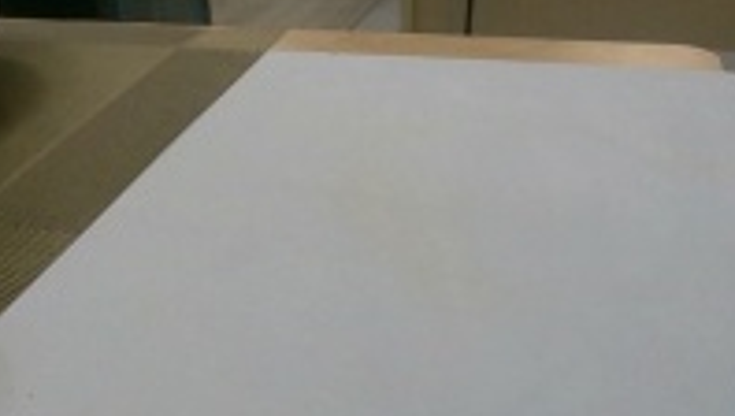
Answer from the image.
Give the depth of the surface at [584, 9] relative to the camera. (Unit: inches) Answer: 59.1
camera to the surface at [57, 9] distance pls
(Unit: inches) Answer: 60.8
Say whether the surface at [406, 403] is located less than 3.9 inches from the camera that shot this. Answer: No
The surface at [235, 276] nearer to the lens than the surface at [703, 154]? Answer: Yes
does the camera sit more than 20 inches from the surface at [499, 403] Answer: No
